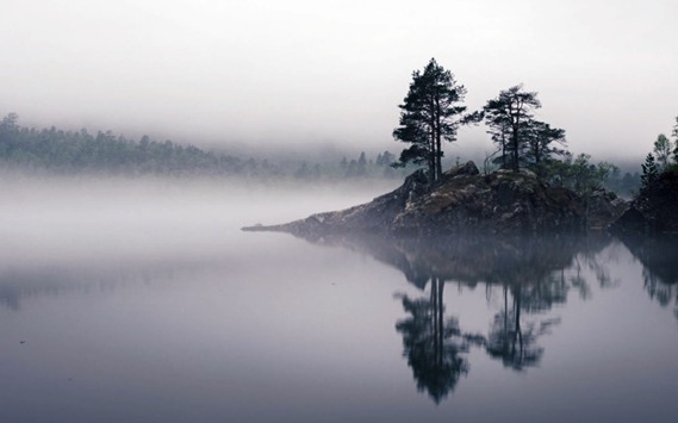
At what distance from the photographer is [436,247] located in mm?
74073

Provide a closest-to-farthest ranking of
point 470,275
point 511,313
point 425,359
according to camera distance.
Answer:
1. point 425,359
2. point 511,313
3. point 470,275

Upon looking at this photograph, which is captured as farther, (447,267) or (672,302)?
(447,267)

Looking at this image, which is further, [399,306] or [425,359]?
[399,306]

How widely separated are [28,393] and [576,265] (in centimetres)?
5361

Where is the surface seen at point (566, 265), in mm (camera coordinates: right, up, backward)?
(24774, -5870, -57011)

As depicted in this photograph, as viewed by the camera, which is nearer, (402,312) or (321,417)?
(321,417)

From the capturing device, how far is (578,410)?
1771 cm

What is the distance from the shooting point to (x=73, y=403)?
1830 cm

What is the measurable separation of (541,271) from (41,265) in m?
56.0

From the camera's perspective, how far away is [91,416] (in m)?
17.1

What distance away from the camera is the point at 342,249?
76.4m

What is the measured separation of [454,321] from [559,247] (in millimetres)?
51130

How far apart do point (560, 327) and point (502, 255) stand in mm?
34838

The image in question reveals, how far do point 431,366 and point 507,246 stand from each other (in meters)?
55.9

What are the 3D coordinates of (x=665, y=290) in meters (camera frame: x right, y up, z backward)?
(26.15, -6.32, -42.06)

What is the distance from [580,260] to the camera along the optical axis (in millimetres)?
61849

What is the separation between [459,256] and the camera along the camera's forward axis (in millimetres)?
62924

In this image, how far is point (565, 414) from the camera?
1739cm

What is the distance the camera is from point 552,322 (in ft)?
101

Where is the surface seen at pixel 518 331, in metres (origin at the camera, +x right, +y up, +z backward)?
(9.84, -6.60, -28.60)

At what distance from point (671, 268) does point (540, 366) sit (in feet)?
134

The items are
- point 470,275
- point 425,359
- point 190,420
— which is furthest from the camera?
point 470,275
